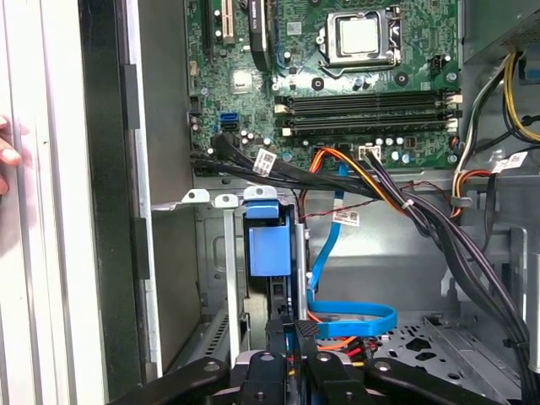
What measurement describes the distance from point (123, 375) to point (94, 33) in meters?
0.172

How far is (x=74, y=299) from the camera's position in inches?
14.20

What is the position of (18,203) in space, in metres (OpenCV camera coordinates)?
(-0.270, -0.004, 0.358)

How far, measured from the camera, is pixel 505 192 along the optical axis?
234 millimetres

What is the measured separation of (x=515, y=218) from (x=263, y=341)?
0.622ft

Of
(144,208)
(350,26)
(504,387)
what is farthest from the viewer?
(350,26)

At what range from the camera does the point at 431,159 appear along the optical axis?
12.02 inches

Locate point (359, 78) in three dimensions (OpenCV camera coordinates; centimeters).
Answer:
(8.1, -11.6, 30.0)

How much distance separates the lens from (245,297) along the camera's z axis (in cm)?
18.7

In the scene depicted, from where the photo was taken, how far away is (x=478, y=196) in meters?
0.269

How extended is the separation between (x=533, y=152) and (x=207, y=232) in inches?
12.43

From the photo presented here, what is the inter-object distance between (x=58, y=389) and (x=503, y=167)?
0.478m

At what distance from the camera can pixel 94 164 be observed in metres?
0.164

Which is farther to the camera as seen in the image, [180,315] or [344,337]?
[180,315]

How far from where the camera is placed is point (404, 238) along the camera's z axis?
12.96 inches

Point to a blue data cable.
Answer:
(361, 327)

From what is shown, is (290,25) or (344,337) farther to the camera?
(290,25)

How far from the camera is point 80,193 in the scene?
35.1cm
